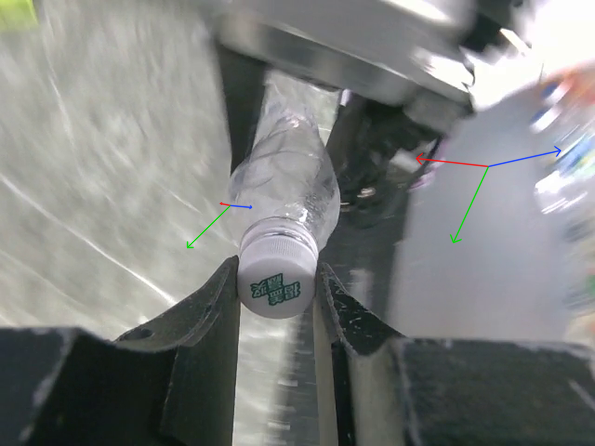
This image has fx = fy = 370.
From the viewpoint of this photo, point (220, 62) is 12.6 cm away.
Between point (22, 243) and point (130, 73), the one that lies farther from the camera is point (130, 73).
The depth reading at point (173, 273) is 31.5 cm.
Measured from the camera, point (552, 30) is 26.8 cm away.
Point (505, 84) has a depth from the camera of 29.7 cm.
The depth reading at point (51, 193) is 28.2 cm.
